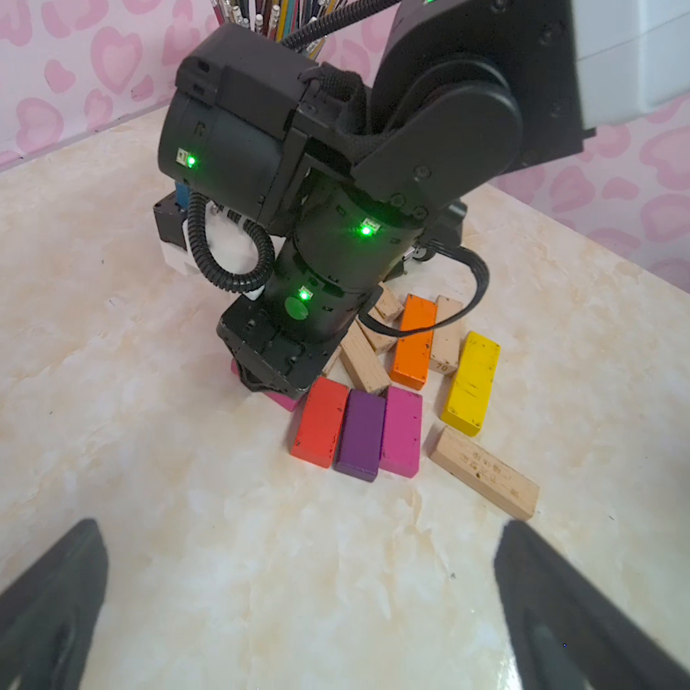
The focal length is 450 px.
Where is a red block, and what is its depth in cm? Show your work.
Position in the image: (322, 420)
Opposite edges: (310, 462), (333, 382)
Size in the image = √((333 − 310)² + (462 − 382)²) = 83 px
Actual size ≈ 6.1 cm
Distance = focal length × actual size / size in the image = 450 × 6.1 / 83 = 33.1 cm
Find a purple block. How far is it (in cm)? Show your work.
Position in the image: (361, 435)
Opposite edges: (353, 477), (371, 394)
Size in the image = √((371 − 353)² + (477 − 394)²) = 85 px
Actual size ≈ 6.0 cm
Distance = focal length × actual size / size in the image = 450 × 6.0 / 85 = 31.8 cm
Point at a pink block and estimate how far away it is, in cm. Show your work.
Position in the image: (401, 430)
Opposite edges: (398, 475), (406, 390)
Size in the image = √((406 − 398)² + (475 − 390)²) = 85 px
Actual size ≈ 6.1 cm
Distance = focal length × actual size / size in the image = 450 × 6.1 / 85 = 32.3 cm
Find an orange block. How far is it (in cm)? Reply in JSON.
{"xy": [414, 340], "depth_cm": 39.3}
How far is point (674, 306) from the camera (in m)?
0.50
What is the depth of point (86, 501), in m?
0.29
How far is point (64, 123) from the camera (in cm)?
53.5
